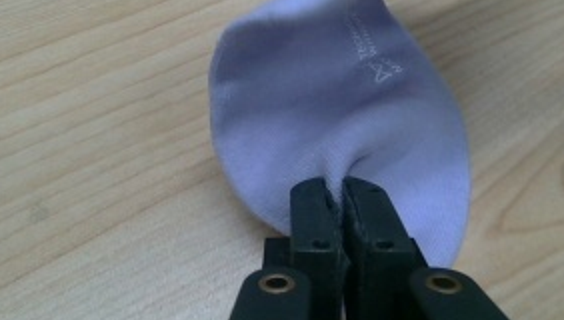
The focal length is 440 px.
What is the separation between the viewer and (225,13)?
0.17 meters

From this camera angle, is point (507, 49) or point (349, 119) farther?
point (507, 49)

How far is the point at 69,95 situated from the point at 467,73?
0.14 metres

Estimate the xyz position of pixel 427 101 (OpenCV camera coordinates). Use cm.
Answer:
(3.9, -1.6, 11.8)

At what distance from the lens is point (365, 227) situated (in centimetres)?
8.1

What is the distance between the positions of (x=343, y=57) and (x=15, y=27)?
0.12m

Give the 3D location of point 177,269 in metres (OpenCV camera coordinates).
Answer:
(-0.029, 0.030, 0.119)

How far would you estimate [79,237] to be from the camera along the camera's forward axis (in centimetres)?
12.3

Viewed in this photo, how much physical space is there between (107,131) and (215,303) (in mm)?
65

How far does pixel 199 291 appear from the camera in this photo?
0.12 metres

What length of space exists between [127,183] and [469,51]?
0.13 m

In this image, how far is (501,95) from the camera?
15.1 centimetres

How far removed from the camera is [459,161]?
115mm

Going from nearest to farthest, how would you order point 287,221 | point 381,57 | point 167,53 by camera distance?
point 287,221 < point 381,57 < point 167,53

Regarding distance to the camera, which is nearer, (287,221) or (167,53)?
(287,221)

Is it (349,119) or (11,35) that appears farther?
(11,35)

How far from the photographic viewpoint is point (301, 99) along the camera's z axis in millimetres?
114

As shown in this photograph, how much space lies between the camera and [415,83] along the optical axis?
12.1 centimetres

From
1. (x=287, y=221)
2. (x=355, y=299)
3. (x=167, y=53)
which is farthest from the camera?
(x=167, y=53)

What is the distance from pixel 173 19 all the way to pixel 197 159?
5.9 cm

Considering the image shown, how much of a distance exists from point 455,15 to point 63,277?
0.16 meters

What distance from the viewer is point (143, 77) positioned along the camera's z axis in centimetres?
15.0

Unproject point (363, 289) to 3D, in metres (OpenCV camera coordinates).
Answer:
(0.014, 0.022, 0.074)
